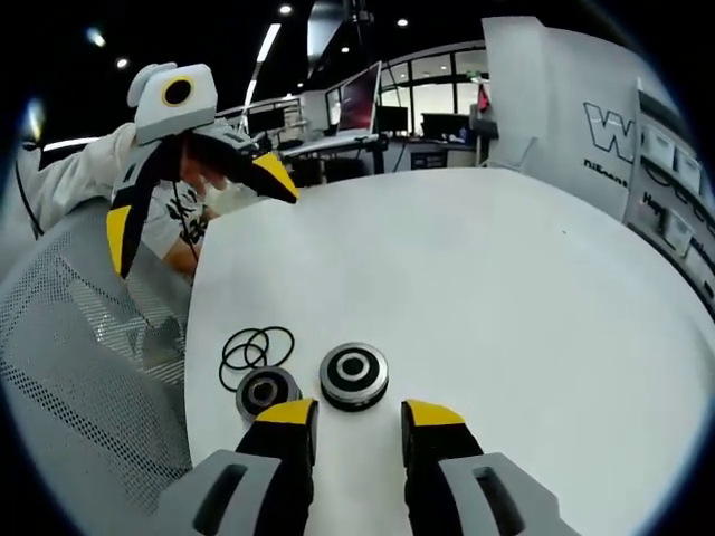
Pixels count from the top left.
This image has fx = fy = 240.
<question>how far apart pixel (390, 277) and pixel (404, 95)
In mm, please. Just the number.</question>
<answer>3843</answer>
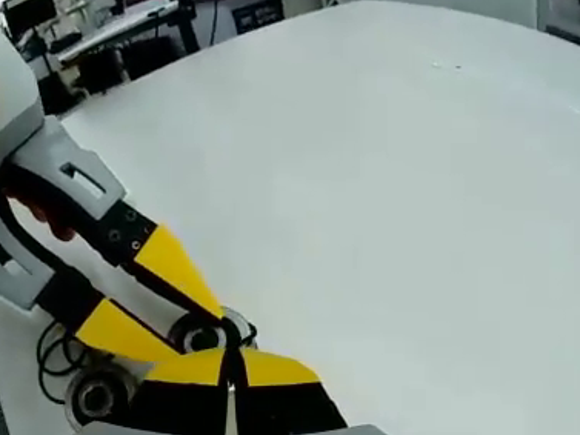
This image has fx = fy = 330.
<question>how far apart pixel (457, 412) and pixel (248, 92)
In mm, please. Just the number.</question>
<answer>375</answer>
